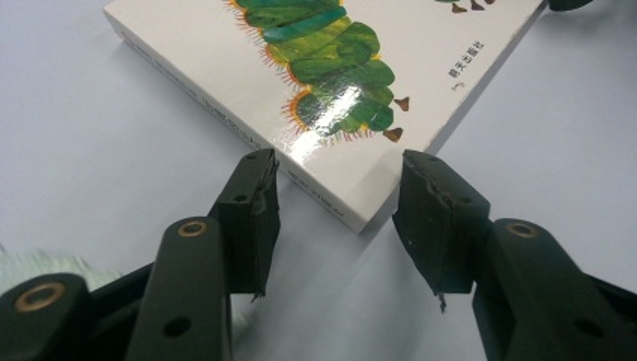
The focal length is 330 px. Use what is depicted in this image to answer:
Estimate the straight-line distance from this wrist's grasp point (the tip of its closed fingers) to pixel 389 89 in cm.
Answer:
3.7

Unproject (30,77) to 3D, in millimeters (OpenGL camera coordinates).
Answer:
(-114, 41, -128)

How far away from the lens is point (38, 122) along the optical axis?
0.122 m

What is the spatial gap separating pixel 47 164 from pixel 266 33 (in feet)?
0.303

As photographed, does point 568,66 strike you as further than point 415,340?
Yes

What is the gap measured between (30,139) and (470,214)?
5.84 inches

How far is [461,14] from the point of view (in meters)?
0.137

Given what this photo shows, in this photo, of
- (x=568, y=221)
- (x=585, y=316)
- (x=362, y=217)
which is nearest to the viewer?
(x=585, y=316)

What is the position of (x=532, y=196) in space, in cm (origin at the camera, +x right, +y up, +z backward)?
(8.3, -0.6, -12.6)

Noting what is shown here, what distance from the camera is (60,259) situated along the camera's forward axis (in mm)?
105

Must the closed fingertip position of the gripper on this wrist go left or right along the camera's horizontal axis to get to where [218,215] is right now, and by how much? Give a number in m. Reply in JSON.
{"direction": "left", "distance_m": 0.032}

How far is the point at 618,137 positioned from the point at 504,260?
0.129m

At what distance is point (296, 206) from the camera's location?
117 millimetres

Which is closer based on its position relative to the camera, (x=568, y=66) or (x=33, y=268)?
(x=33, y=268)

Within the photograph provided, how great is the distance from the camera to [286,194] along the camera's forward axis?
11.6 centimetres

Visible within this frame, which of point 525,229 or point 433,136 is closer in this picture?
point 525,229

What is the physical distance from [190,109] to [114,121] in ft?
0.093

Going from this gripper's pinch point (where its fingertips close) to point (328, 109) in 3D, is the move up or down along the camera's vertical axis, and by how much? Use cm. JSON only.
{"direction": "up", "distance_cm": 2.6}

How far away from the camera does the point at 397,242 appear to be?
115mm

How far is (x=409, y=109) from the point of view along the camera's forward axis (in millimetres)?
111

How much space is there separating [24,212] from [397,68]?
0.454 feet

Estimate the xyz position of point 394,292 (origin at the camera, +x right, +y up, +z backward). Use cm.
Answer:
(2.5, -3.7, -10.8)

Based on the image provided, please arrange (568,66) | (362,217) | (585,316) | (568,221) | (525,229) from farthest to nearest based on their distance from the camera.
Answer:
(568,66), (568,221), (362,217), (525,229), (585,316)

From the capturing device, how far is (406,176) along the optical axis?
0.092 meters

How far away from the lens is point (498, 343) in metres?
0.061

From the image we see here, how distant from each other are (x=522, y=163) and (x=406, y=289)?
0.072 meters

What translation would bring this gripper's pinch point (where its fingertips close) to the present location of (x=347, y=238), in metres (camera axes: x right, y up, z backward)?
(0.000, -0.018, -0.002)
